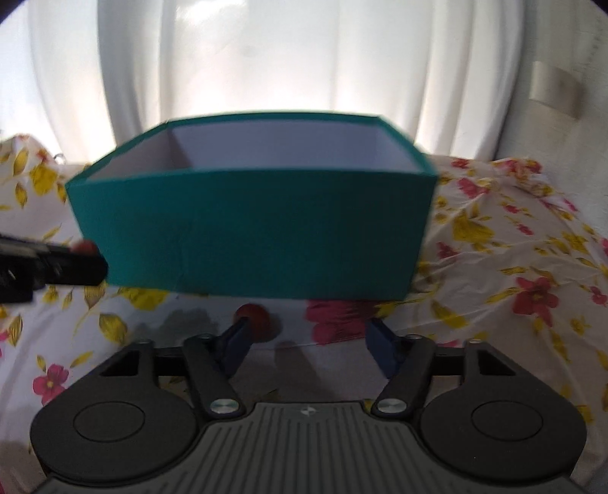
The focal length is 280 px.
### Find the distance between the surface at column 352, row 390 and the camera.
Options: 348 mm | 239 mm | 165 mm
165 mm

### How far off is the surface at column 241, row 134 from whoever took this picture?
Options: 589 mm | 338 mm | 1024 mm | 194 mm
338 mm

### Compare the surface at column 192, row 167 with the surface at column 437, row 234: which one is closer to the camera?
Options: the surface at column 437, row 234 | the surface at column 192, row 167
the surface at column 437, row 234

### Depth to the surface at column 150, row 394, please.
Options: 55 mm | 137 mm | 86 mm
55 mm

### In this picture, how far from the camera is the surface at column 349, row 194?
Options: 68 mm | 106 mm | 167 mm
167 mm

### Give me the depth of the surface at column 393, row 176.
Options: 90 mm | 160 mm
160 mm

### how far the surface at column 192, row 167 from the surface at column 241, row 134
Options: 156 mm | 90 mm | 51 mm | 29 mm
90 mm

